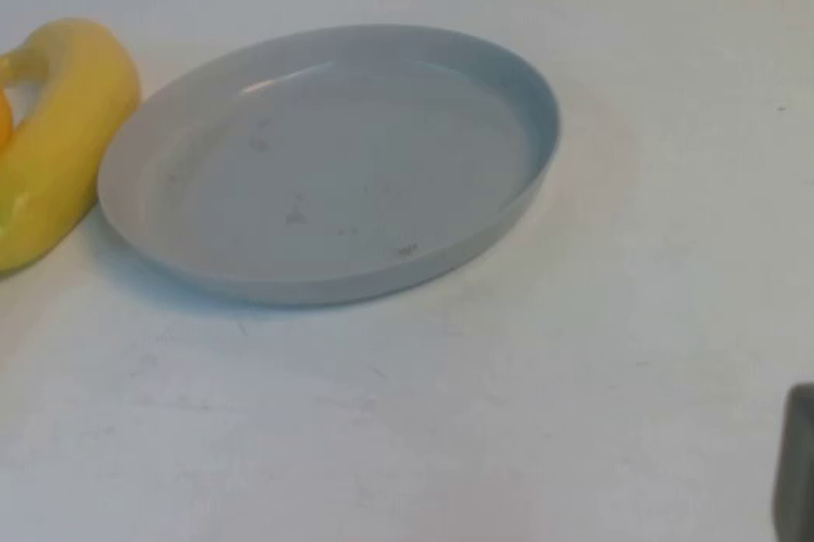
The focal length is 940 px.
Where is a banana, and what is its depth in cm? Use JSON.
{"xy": [53, 144], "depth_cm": 39.5}
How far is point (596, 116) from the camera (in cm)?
43.1
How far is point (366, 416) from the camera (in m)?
0.310
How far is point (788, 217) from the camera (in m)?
0.365
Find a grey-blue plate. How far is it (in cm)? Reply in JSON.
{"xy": [335, 160], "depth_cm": 41.8}
